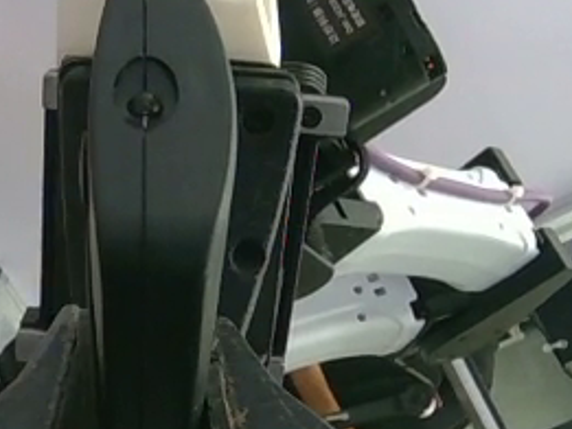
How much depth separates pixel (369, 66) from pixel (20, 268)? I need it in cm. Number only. 51.5
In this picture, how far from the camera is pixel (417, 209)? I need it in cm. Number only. 43.7
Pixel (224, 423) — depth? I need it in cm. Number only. 9.2
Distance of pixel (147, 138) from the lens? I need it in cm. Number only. 7.5
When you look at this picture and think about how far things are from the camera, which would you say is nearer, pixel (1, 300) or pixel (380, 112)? pixel (380, 112)
